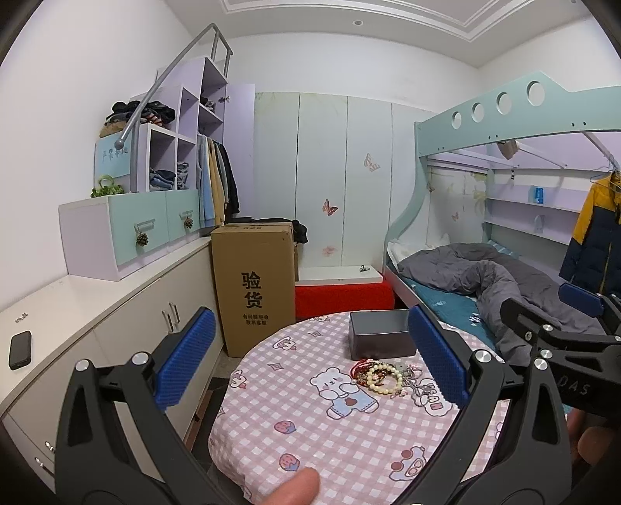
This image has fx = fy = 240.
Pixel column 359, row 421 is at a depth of one foot.
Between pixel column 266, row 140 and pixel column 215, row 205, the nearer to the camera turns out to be pixel column 215, row 205.
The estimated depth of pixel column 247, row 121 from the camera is five feet.
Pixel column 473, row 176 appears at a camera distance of six feet.
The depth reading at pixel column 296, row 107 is six feet.
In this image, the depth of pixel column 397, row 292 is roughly six feet.
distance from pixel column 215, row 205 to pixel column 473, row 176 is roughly seven feet
